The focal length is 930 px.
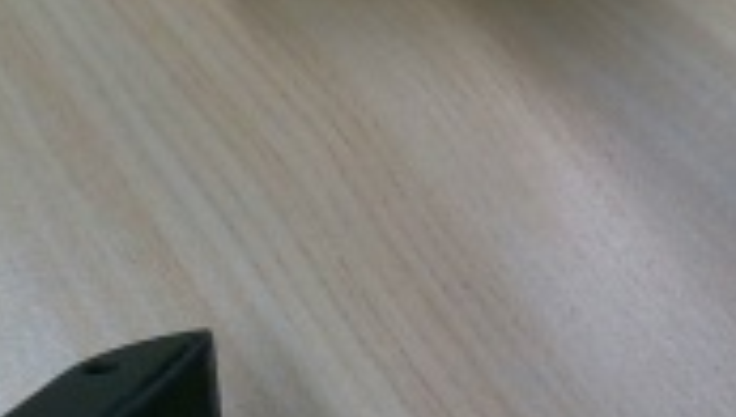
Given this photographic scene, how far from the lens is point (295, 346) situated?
11.0 centimetres

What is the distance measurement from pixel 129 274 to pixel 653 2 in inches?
3.08

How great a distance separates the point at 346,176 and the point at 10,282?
0.137ft

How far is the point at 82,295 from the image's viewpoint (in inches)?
4.71

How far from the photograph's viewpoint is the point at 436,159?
4.75 inches

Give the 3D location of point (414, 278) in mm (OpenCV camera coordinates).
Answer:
(6, 8, 112)

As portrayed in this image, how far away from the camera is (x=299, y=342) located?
110 mm

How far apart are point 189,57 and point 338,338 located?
0.163 ft

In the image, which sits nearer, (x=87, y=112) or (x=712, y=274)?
(x=712, y=274)

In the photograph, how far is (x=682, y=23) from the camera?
12.6cm

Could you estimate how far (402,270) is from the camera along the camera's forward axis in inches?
4.44

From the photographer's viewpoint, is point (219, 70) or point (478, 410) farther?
point (219, 70)

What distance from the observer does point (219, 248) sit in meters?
0.119

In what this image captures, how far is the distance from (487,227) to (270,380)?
0.102 feet

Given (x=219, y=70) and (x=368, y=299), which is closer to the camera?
(x=368, y=299)

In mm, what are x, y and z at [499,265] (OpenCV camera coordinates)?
(16, 7, 110)

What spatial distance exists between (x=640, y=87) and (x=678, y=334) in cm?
3.7

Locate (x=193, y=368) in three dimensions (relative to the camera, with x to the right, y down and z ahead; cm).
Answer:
(-1.4, 1.3, 7.9)

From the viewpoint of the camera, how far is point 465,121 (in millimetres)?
123

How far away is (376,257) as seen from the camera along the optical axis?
0.114 metres
